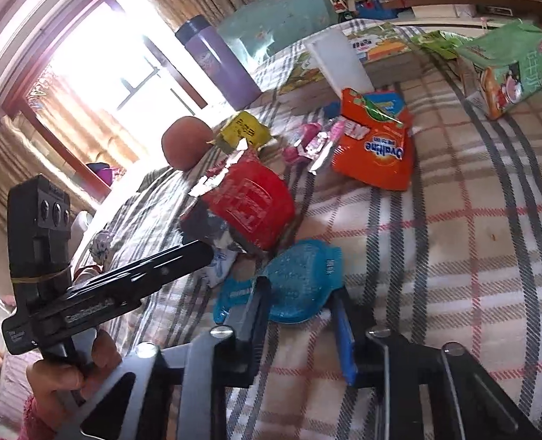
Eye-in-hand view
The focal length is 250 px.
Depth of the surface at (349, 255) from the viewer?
It's 121 mm away.

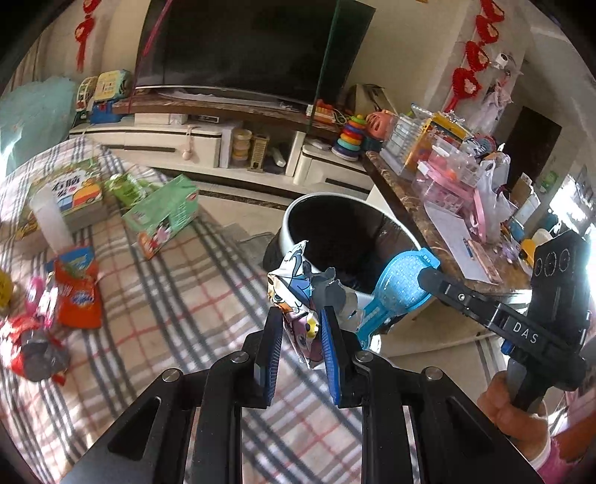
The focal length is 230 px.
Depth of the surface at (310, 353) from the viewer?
It's 122 mm away.

